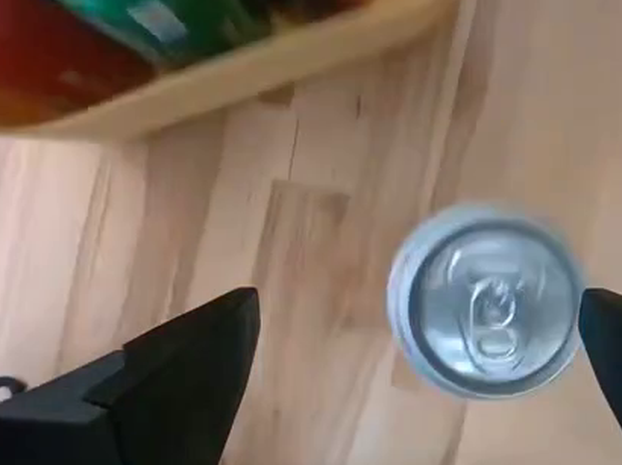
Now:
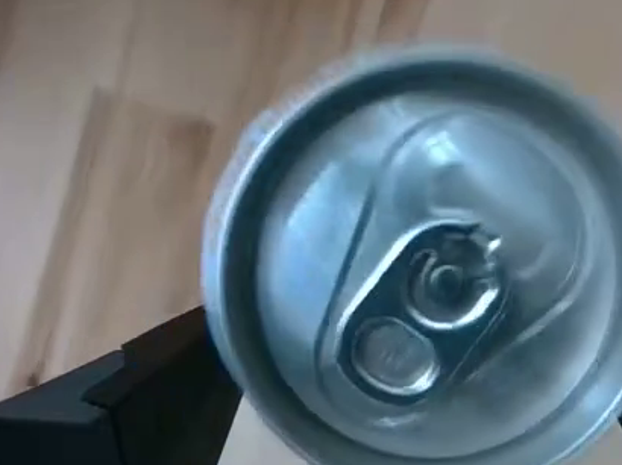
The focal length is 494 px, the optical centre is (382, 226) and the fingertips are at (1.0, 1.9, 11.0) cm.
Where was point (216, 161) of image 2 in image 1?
[351, 220]
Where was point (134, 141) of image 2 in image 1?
[298, 211]
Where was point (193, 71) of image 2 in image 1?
[333, 164]
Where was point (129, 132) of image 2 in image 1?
[295, 205]
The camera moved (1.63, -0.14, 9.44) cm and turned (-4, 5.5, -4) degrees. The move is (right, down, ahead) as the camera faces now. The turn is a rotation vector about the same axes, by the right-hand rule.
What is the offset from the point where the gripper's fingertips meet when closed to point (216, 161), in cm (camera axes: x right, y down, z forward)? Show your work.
Same point in image 1: (351, 220)
Lens distortion: small
Without the rotation = (351, 220) rotated by (4, -5.5, 4) degrees = (305, 181)
Disparity in x = 305 - 216 = 89 px
Pixels from centre = 305 - 382 = -77 px
Depth = (focal length × move right - pixels from centre × move ahead) / disparity = (494 × 1.63 - (-77) × 9.44) / 89 = (805.22 - (-726.88)) / 89 = 1532.1 / 89 = 17.2 cm
Right of the camera = (x - centre x) × depth / focal length = (216 - 382) × 17.2 / 494 = -5.8 cm
Down from the camera = (y - centre y) × depth / focal length = (161 - 226) × 17.2 / 494 = -2.3 cm
From the fingertips = (right, down, depth) - fingertips = (-5.8, -2.3, 17.2) - (1.0, 1.9, 11.0) = (-6.8, -4.2, 6.2) cm
Between the fingers? no
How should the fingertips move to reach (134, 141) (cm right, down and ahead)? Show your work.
Same point in image 1: (298, 211)
Lens distortion: small
Without the rotation = (298, 211) rotated by (4, -5.5, 4) degrees = (250, 168)
Disparity in x = 250 - 134 = 116 px
Pixels from centre = 250 - 382 = -132 px
Depth = (focal length × move right - pixels from centre × move ahead) / disparity = (494 × 1.63 - (-132) × 9.44) / 116 = (805.22 - (-1246.08)) / 116 = 2051.3 / 116 = 17.7 cm
Right of the camera = (x - centre x) × depth / focal length = (134 - 382) × 17.7 / 494 = -8.9 cm
Down from the camera = (y - centre y) × depth / focal length = (141 - 226) × 17.7 / 494 = -3.0 cm
From the fingertips = (right, down, depth) - fingertips = (-8.9, -3.0, 17.7) - (1.0, 1.9, 11.0) = (-9.9, -4.9, 6.7) cm
Between the fingers? no
